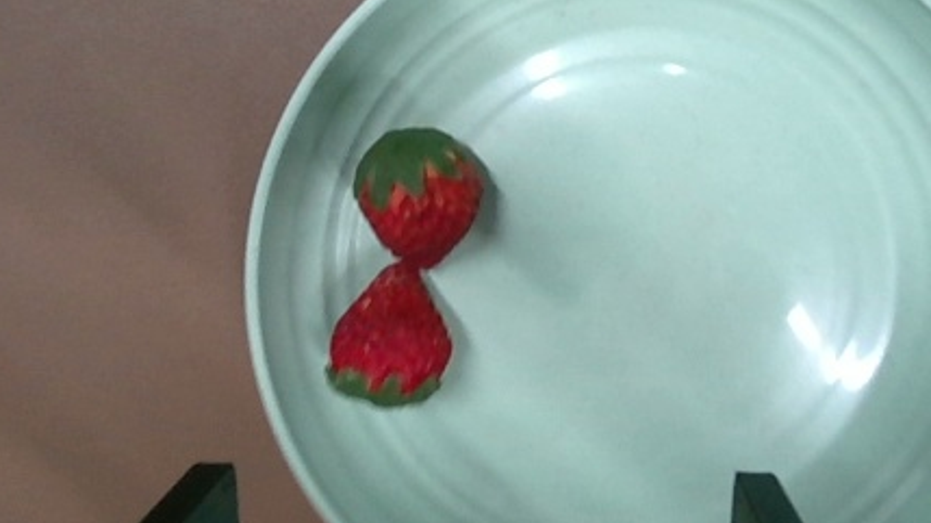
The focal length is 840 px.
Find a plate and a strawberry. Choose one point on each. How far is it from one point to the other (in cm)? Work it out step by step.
Plate: pixel (764, 244), depth ~ 22.4 cm
Strawberry: pixel (389, 343), depth ~ 21.0 cm
Offset in the image plane ~ 10.1 cm
Depth offset = 22.4 - 21.0 = 1.4 cm
Straight-line distance = sqrt(offset in the image plane**2 + depth offset**2) = sqrt(10.1**2 + 1.4**2) = 10.2 cm
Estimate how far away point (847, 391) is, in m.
0.227
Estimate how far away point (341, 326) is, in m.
0.215
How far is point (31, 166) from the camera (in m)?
0.239
